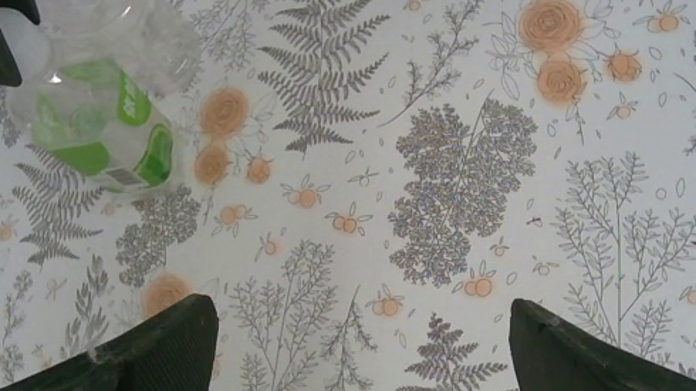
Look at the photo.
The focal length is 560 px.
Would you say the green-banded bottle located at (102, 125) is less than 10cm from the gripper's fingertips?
No.
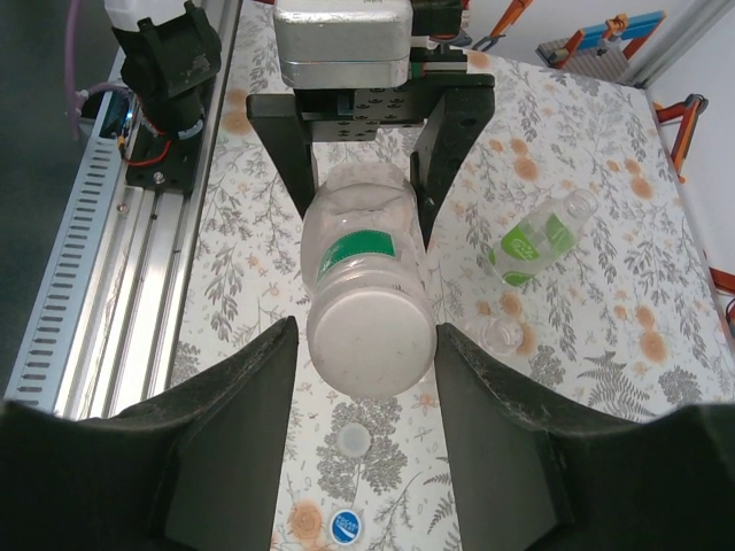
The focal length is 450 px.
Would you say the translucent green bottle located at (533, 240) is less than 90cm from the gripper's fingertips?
Yes.
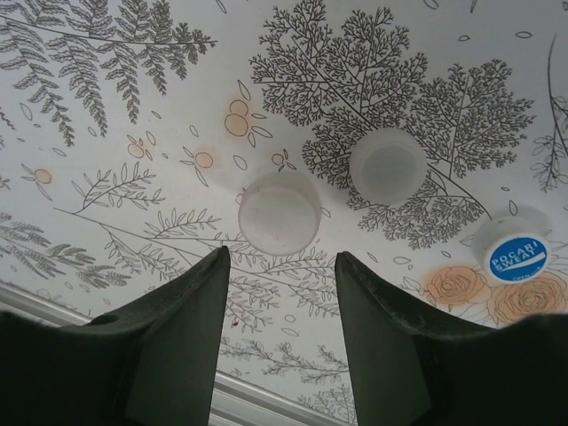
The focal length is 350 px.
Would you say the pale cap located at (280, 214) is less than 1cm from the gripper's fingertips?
No.
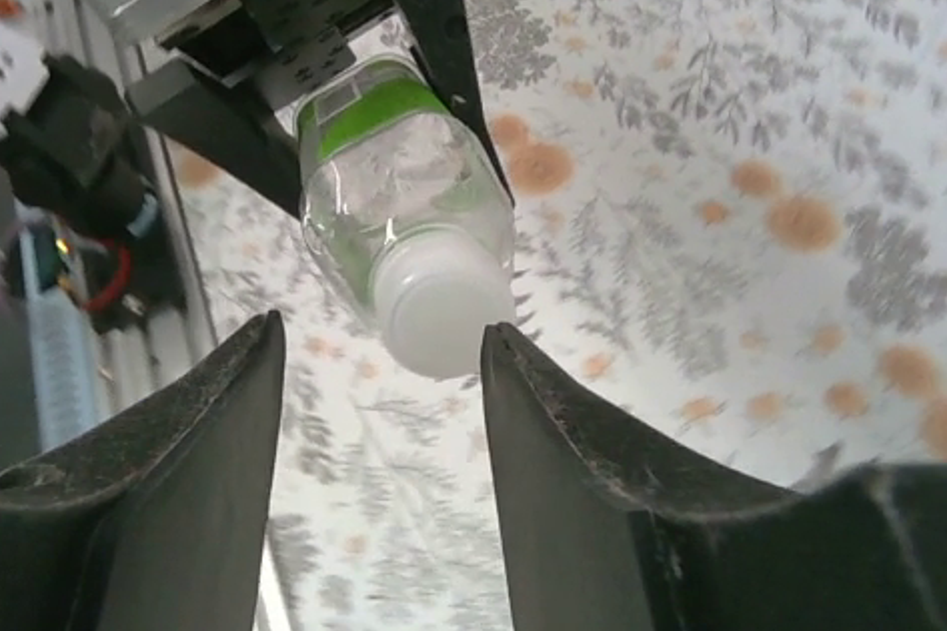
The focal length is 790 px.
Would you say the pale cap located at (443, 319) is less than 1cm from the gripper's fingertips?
No.
